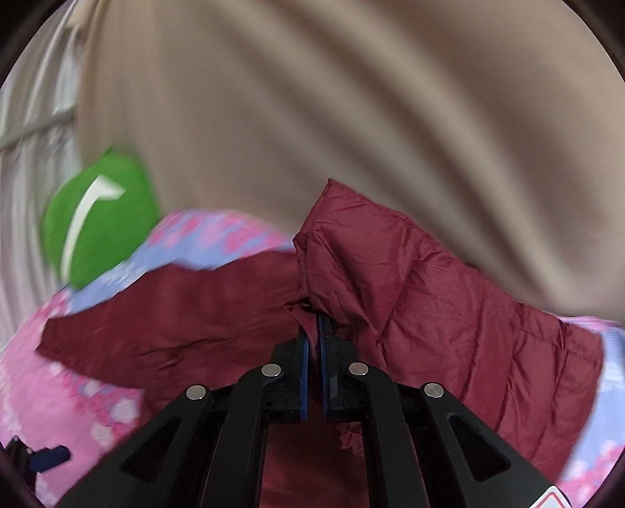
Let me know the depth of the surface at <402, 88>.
around 172 millimetres

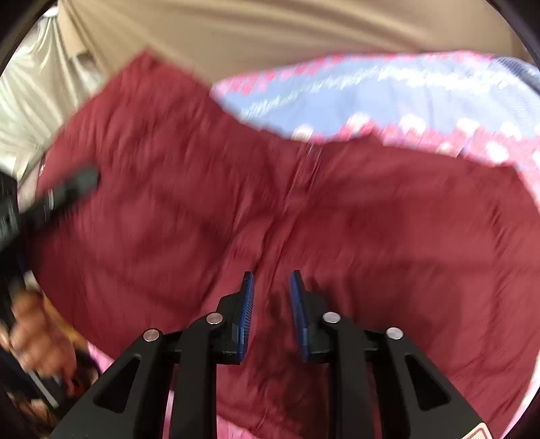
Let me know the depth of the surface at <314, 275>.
around 186 millimetres

